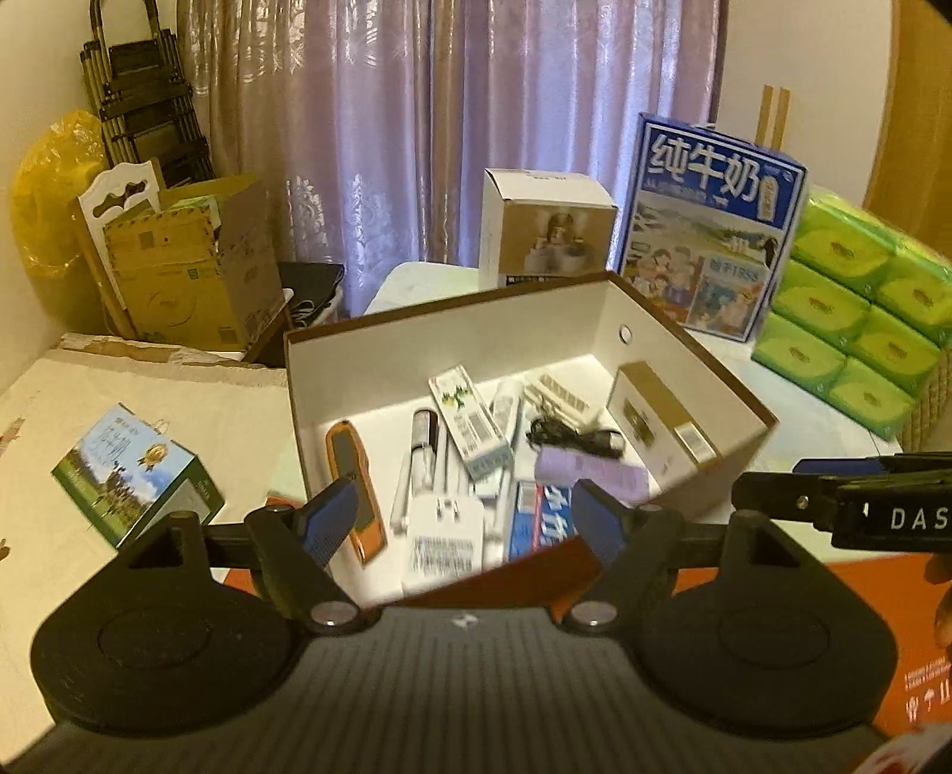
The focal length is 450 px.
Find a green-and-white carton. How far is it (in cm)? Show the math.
Location: (470, 423)
Edge pixels: (449, 431), (490, 412)
Apparent span = √((490 − 449)² + (431 − 412)²) = 45 px
Real span ≈ 3.9 cm
Depth = focal length × real span / apparent span = 450 × 3.9 / 45 = 39.0 cm
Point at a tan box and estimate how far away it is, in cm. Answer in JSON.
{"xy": [661, 417], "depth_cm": 37.0}
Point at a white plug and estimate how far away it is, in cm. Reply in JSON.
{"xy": [444, 542], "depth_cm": 30.9}
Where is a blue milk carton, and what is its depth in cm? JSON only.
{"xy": [711, 221], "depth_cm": 47.6}
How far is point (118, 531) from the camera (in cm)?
45.9
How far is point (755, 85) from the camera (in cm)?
75.6
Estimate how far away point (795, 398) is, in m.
0.479
